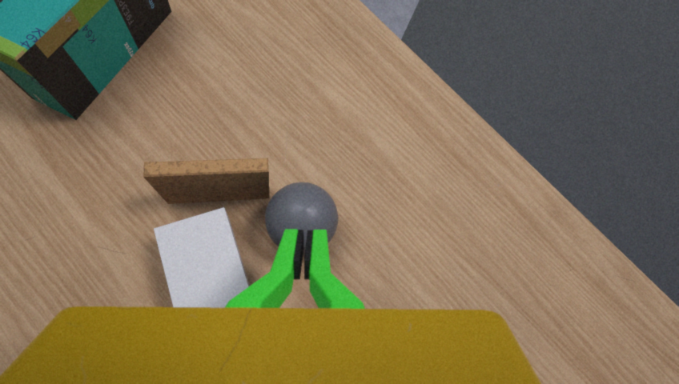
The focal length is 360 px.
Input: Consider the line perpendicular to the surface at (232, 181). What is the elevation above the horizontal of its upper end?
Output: 0°
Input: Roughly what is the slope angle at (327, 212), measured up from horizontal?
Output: 37°
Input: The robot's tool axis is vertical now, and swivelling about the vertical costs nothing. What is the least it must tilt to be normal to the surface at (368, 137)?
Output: 0°
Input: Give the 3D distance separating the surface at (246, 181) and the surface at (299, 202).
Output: 3.1 centimetres
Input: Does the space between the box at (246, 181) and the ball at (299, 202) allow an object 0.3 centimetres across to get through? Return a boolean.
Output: true
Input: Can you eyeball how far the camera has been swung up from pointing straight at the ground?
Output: 22°
